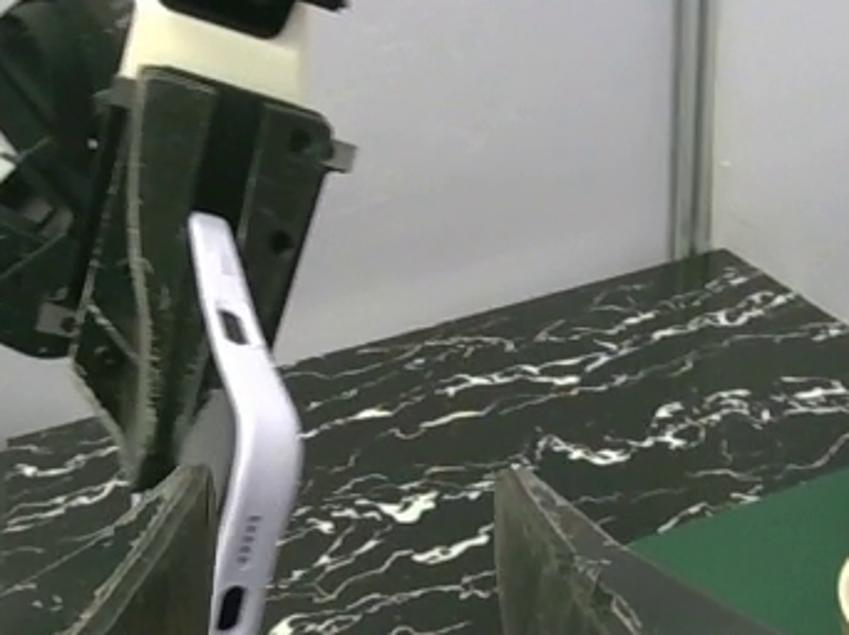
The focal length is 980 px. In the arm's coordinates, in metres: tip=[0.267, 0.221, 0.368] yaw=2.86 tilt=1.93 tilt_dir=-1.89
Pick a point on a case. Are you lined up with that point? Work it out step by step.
Case: at (242, 472)
Where the gripper would land if lowered straight down: below the image
Error right in the image ≈ -0.020 m
Error up in the image ≈ 0.020 m
Image right, in the arm's axes = (cos(yaw), sin(yaw)) = (cos(2.86), sin(2.86)) = (-0.961, 0.278)
Image up, in the arm's axes = (-sin(yaw), cos(yaw)) = (-0.278, -0.961)
Move = error right × image right + error up × image up = -0.020 × (-0.961, 0.278) + 0.020 × (-0.278, -0.961) = (0.014, -0.025) m
Target = tip + move = (0.267, 0.221) + (0.014, -0.025) = (0.281, 0.196) m
Length of the move = √(0.014² + (-0.025)²) = 0.029 m
Lined up (within 0.02 m)? 0.029 ≥ 0.02, so no
